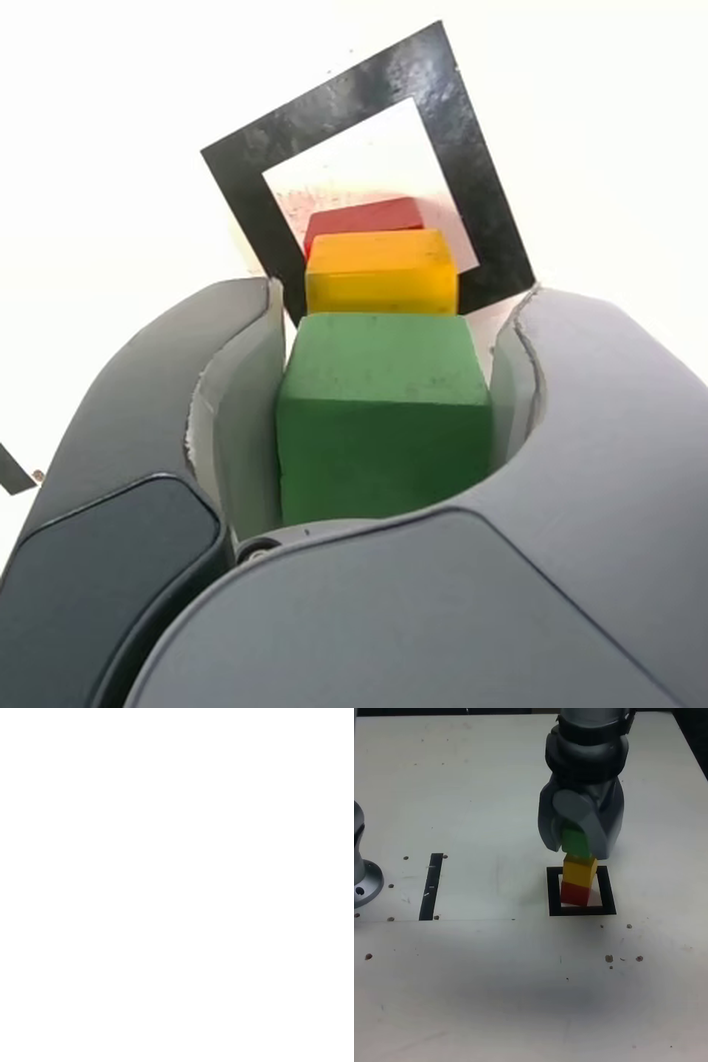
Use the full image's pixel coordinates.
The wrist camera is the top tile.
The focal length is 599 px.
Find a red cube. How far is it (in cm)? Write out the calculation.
Pixel: (362, 219)
Opposite edges: (304, 239), (418, 206)
Size in pixels = √((418 − 304)² + (239 − 206)²) = 119 px
True size ≈ 4.4 cm
Depth = focal length × true size / size in pixels = 599 × 4.4 / 119 = 22.1 cm
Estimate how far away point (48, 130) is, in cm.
23.4
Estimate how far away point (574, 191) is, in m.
0.222
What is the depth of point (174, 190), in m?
0.239
